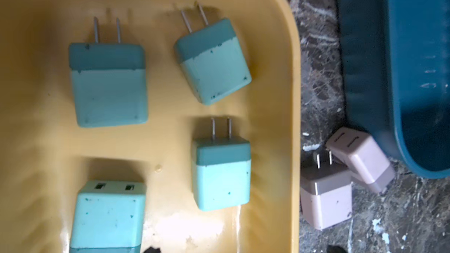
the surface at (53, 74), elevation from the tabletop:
0.0 inches
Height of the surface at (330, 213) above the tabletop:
1.0 inches
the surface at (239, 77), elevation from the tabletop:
1.0 inches
